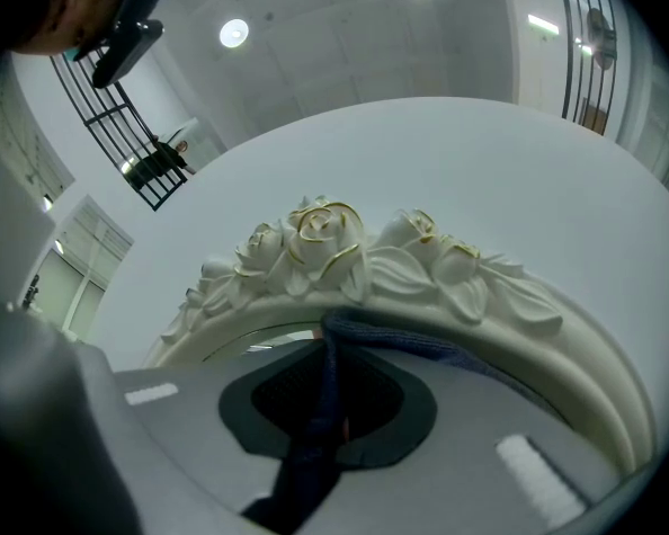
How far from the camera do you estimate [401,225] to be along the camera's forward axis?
0.286 ft

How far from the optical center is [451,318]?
75 mm

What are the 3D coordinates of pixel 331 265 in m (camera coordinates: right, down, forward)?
(-0.002, -0.001, 0.100)

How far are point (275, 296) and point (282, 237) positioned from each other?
4.2cm

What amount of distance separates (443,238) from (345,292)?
62 millimetres

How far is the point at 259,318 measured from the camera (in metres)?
0.127

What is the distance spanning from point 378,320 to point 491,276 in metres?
0.066

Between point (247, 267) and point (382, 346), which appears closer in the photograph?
point (382, 346)

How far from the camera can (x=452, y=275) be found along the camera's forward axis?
0.076 meters

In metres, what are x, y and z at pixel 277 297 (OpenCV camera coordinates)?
(-0.040, 0.022, 0.116)

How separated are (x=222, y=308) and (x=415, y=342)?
0.142m

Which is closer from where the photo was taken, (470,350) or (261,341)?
(470,350)

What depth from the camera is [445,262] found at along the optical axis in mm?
77

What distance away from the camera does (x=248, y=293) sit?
120 mm

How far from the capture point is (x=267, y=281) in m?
0.116

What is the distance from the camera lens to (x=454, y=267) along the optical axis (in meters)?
0.075

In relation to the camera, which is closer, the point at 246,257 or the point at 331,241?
the point at 331,241

